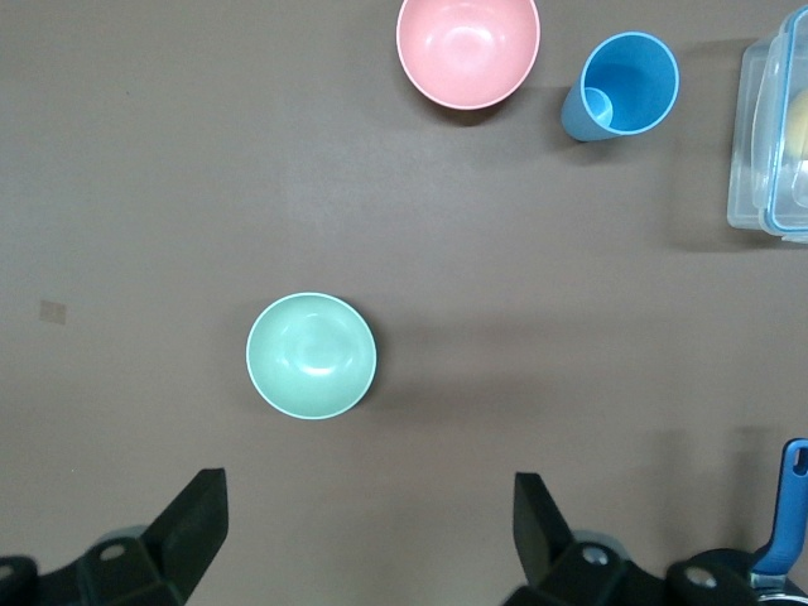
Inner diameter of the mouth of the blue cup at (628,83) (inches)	3.0
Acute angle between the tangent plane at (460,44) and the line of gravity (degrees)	88
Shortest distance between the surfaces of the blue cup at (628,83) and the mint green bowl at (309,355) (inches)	11.2
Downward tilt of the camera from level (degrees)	82
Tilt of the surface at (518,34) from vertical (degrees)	57
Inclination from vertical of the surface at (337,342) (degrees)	84
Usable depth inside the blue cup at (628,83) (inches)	4.0
